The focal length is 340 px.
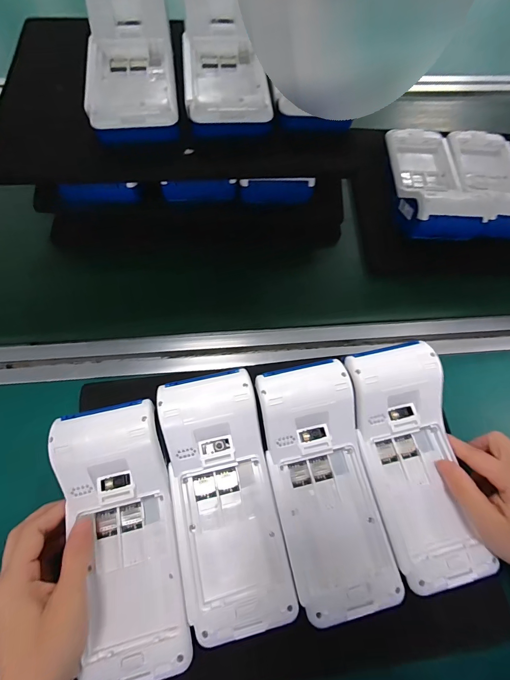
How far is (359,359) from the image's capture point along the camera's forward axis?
290mm

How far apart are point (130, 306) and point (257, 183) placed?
22.0 centimetres

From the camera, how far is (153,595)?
0.25 metres

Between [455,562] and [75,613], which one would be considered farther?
[455,562]

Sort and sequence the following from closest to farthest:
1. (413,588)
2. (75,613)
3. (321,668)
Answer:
(75,613) → (413,588) → (321,668)

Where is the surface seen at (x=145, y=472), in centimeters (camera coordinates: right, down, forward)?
(-8.5, 10.3, 26.4)

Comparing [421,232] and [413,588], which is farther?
[421,232]

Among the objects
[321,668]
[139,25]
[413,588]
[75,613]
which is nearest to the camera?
[75,613]

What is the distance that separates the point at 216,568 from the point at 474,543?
207mm

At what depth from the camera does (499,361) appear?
73.5 centimetres

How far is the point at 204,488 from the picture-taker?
0.949ft

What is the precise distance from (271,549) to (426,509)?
135mm

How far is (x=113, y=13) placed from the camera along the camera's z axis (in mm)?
332

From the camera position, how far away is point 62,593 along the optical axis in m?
0.23

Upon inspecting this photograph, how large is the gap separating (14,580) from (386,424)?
11.52 inches

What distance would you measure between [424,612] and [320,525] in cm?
13.7

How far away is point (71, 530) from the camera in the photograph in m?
0.25

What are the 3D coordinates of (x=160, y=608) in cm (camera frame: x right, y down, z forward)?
(-6.9, 19.6, 24.8)

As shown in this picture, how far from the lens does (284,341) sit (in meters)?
0.38

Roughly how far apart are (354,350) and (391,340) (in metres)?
0.05

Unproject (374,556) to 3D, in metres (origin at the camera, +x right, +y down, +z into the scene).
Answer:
(0.095, 0.171, 0.268)

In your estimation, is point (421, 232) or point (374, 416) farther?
point (421, 232)

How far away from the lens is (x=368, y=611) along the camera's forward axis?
24.7 centimetres
